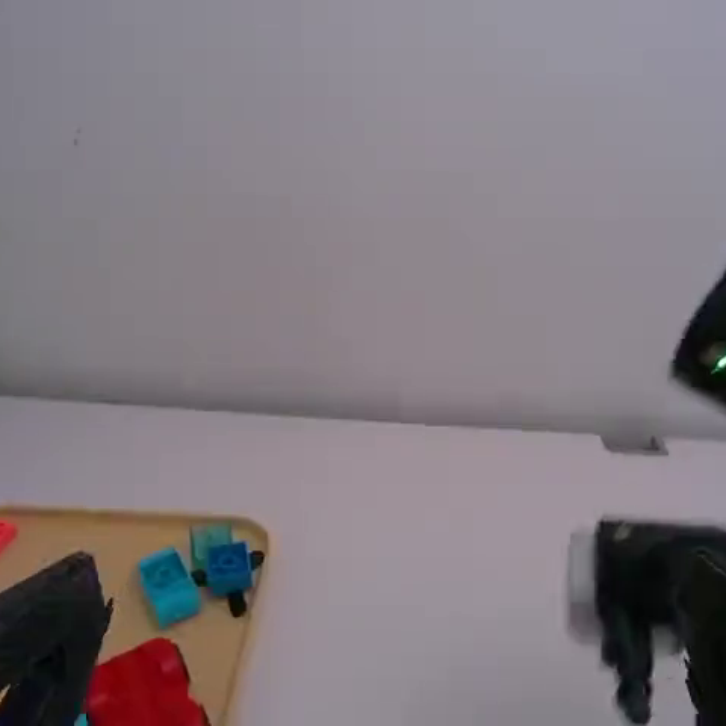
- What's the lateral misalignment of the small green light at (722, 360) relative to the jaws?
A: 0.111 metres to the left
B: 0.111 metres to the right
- B: 0.111 metres to the right
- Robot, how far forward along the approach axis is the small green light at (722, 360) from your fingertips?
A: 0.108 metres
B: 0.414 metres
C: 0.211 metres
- A: 0.108 metres
